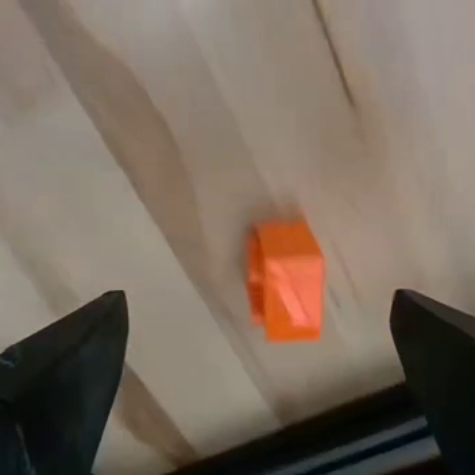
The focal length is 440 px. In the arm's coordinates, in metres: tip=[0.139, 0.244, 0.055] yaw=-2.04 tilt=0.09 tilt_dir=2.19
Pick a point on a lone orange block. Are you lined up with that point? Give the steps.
Lone orange block: at (285, 278)
Where the gripper would land: (264, 230)
Gap right in the picture ≈ 0.007 m
Gap up in the picture ≈ -0.010 m
Picture right, in the arm's axes = (cos(yaw), sin(yaw)) = (cos(-2.04), sin(-2.04)) = (-0.452, -0.892)
Picture up, in the arm's axes = (-sin(yaw), cos(yaw)) = (0.892, -0.452)
Move = gap right × picture right + gap up × picture up = 0.007 × (-0.452, -0.892) + (-0.010) × (0.892, -0.452) = (-0.012, -0.002) m
Goal = tip + move = (0.139, 0.244) + (-0.012, -0.002) = (0.127, 0.242) m
Distance to move = √((-0.012)² + (-0.002)²) = 0.012 m
Lined up (within 0.02 m)? 0.012 < 0.02, so yes
